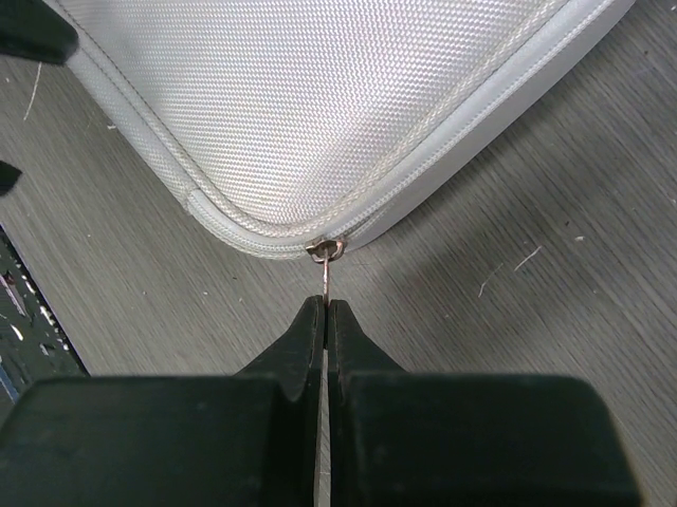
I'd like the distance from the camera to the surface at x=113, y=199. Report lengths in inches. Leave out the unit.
10.4
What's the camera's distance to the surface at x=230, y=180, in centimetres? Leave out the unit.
14.4
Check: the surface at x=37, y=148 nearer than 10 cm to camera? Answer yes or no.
no
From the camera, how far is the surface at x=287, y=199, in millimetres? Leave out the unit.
137
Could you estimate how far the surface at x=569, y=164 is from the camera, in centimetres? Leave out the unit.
19.6
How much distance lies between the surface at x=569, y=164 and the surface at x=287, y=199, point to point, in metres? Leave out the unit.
0.143
